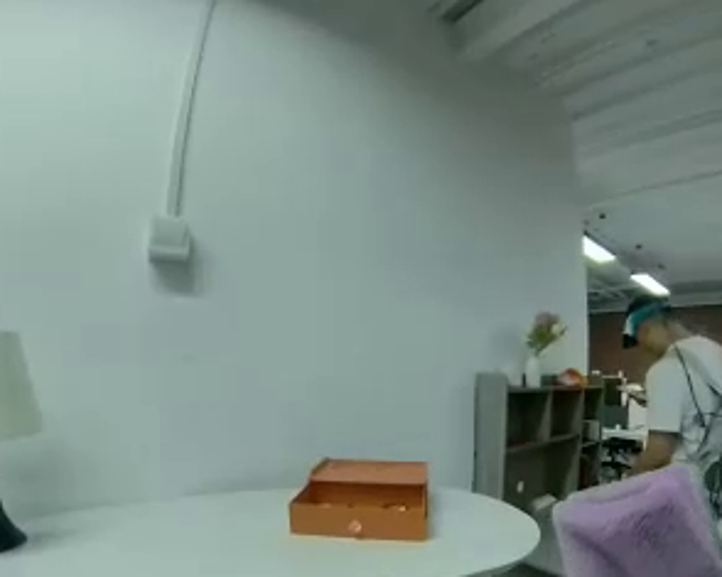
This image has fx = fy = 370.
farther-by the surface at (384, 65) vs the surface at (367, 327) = 9.2 inches
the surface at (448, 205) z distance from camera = 52.8 inches
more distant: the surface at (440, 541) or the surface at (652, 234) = the surface at (652, 234)
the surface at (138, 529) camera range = 21.6 inches
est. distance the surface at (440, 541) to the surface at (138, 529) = 22.4 inches
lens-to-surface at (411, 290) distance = 46.6 inches
